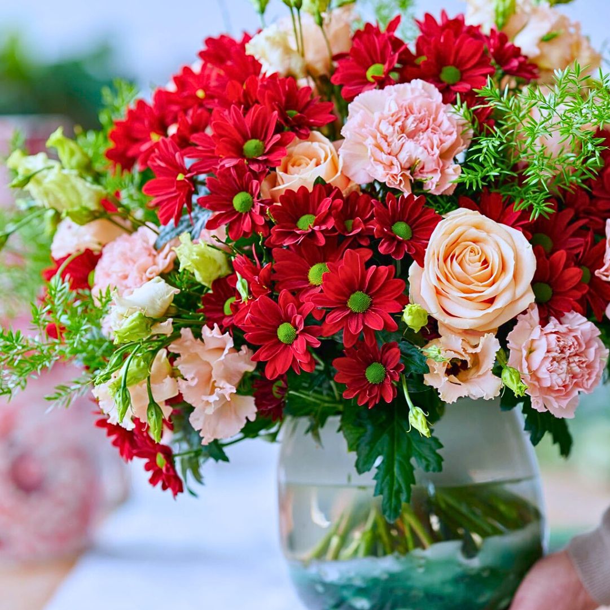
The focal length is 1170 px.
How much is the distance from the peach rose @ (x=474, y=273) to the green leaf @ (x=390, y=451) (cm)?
12.7
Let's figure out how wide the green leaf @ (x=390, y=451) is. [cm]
5.0
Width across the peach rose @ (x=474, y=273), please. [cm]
6.9
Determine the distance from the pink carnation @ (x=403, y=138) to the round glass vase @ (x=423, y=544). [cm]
26.4
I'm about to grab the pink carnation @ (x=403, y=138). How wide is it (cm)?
6.9
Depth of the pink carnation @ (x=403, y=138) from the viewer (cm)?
64.2
